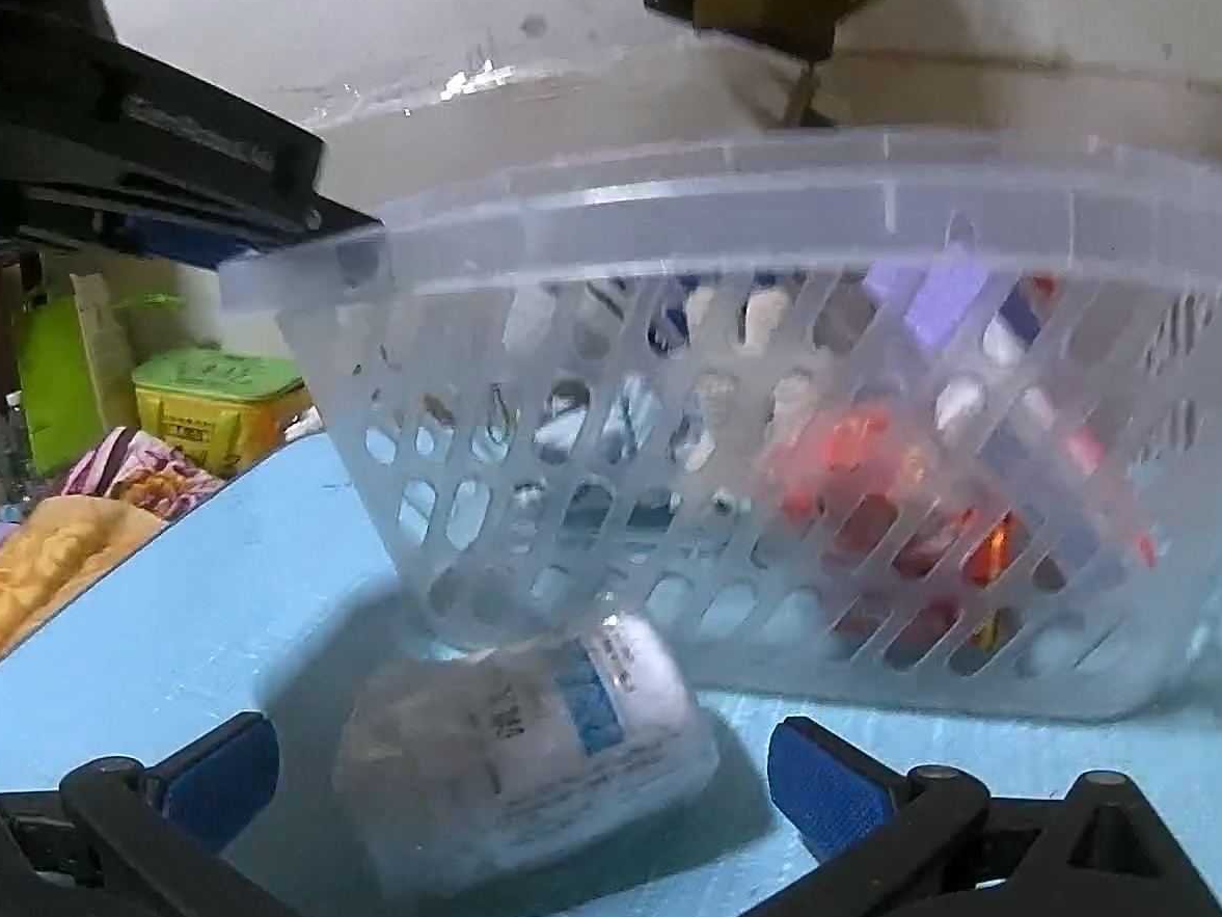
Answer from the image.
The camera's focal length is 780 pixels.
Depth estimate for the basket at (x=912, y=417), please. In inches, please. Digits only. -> 5.1
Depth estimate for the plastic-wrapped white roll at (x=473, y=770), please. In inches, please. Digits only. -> 5.2
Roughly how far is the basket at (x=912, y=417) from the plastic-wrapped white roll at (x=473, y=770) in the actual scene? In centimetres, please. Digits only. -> 10.2
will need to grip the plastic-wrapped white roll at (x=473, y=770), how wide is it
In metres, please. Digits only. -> 0.042
